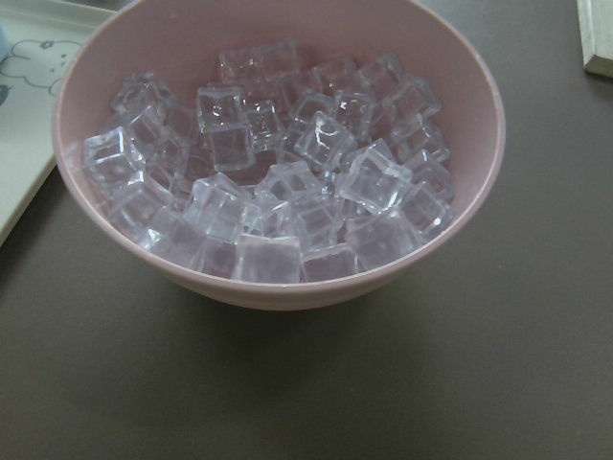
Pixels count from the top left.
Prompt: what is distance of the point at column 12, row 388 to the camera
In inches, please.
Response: 8.5 inches.

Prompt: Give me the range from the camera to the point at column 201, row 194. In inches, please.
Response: 8.3 inches.

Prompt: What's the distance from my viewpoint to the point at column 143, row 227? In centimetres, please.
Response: 18.6 centimetres.

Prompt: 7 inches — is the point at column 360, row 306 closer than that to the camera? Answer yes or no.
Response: No.

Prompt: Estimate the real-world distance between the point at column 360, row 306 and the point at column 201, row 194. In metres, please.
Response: 0.107 metres.

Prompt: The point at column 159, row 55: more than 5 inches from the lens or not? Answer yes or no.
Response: Yes.

